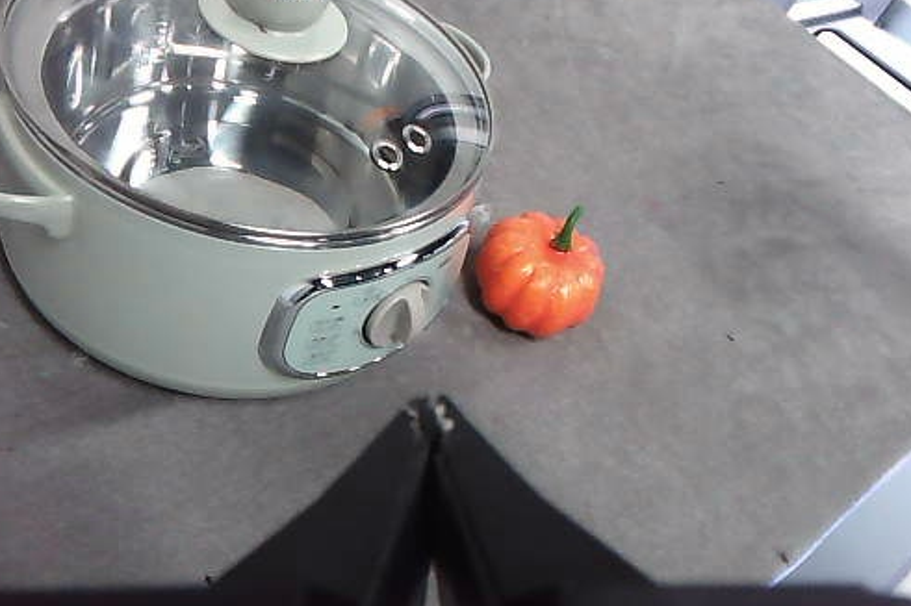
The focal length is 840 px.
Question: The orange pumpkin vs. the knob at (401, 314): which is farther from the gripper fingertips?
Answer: The orange pumpkin

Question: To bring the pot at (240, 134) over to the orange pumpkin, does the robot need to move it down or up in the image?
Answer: Down

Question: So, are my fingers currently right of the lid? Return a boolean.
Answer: True

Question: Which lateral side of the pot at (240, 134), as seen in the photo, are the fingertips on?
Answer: Right

